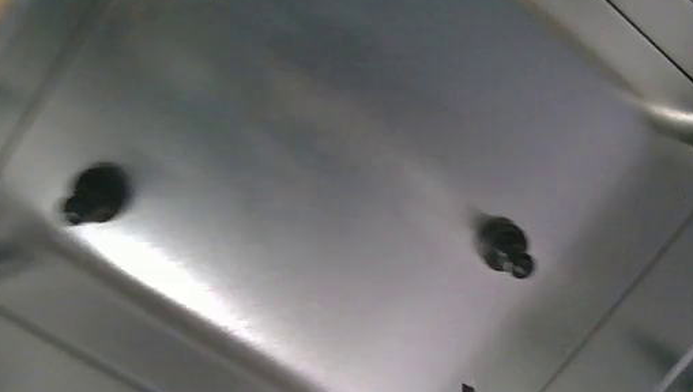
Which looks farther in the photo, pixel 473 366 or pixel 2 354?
pixel 473 366

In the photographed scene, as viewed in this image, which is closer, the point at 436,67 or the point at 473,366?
the point at 436,67

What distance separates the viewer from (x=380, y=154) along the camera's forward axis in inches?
6.98

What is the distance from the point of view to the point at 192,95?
0.171m

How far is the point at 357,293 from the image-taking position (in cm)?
18.7

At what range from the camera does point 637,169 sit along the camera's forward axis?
181 millimetres

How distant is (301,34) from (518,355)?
12.6 centimetres

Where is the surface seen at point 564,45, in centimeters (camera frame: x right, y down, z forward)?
(6.5, -4.5, 17.2)

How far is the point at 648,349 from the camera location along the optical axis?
6.58 inches

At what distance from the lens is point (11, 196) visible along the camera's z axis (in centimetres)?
17.5

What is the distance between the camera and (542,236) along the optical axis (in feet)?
0.608

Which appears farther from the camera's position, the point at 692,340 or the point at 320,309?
the point at 320,309

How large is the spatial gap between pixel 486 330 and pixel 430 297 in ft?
0.076

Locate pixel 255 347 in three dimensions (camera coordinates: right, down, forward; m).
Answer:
(-0.029, 0.049, 0.190)

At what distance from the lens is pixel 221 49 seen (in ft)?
0.553

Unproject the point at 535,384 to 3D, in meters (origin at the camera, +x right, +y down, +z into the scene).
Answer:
(0.067, 0.066, 0.198)

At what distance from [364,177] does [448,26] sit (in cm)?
5.1

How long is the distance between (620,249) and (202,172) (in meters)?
0.136

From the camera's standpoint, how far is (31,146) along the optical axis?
0.565ft

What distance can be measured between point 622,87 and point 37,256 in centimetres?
18.4

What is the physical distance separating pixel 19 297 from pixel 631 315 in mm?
194
